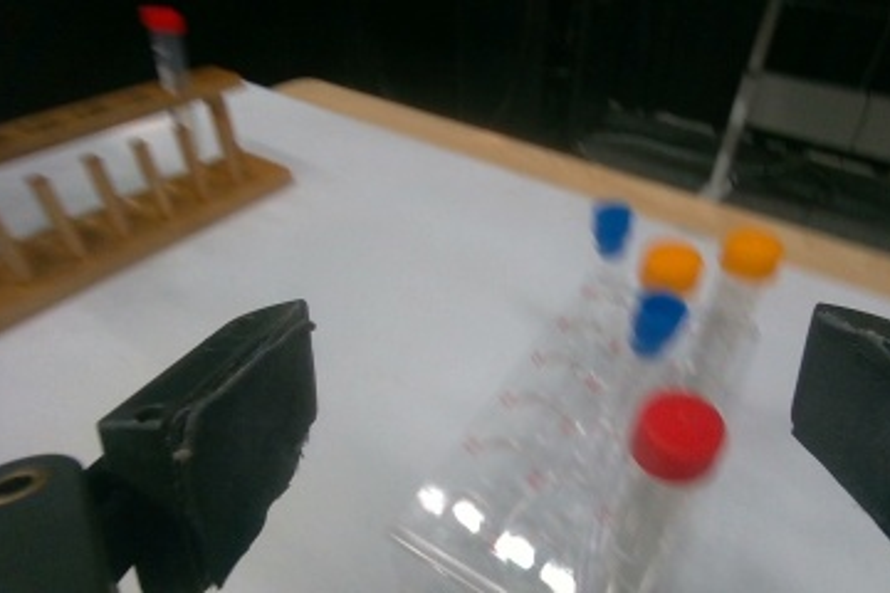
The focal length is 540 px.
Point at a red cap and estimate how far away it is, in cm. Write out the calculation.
Location: (678, 431)
Edge pixels: (664, 477), (692, 395)
Size in pixels = √((692 − 664)² + (477 − 395)²) = 87 px
Physical size ≈ 2.1 cm
Depth = focal length × physical size ÷ size in pixels = 540 × 2.1 ÷ 87 = 13.0 cm
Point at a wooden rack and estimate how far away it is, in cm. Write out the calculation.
Location: (45, 265)
Edge pixels: (57, 110), (133, 259)
Size in pixels = √((133 − 57)² + (259 − 110)²) = 167 px
Physical size ≈ 10.6 cm
Depth = focal length × physical size ÷ size in pixels = 540 × 10.6 ÷ 167 = 34.3 cm
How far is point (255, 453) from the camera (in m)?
0.07
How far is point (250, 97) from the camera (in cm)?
60.7
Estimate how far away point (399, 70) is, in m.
1.63
